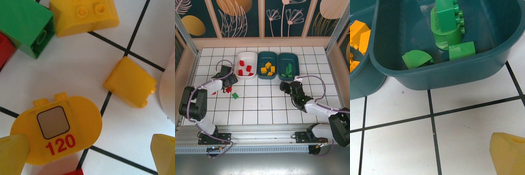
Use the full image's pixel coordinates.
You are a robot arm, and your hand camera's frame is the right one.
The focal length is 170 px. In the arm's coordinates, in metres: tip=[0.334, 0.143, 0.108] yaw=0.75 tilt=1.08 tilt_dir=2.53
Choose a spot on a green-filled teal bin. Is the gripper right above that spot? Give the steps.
Green-filled teal bin: pixel (447, 78)
Going straight down, the gripper lands at: (453, 164)
Error right in the picture ≈ 0.013 m (measured in the arm's xy plane; from this camera angle, the point appears left of the landing spot)
Error up in the picture ≈ 0.078 m
Picture right, in the arm's axes = (cos(yaw), sin(yaw)) = (cos(0.75), sin(0.75)) = (0.732, 0.682)
Picture up, in the arm's axes = (-sin(yaw), cos(yaw)) = (-0.682, 0.732)
Move = error right × picture right + error up × picture up = 0.013 × (0.732, 0.682) + 0.078 × (-0.682, 0.732) = (-0.044, 0.066) m
Target = tip + move = (0.334, 0.143) + (-0.044, 0.066) = (0.290, 0.209) m
Length of the move = √((-0.044)² + 0.066²) = 0.079 m
Lined up (within 0.02 m)? 0.079 ≥ 0.02, so no
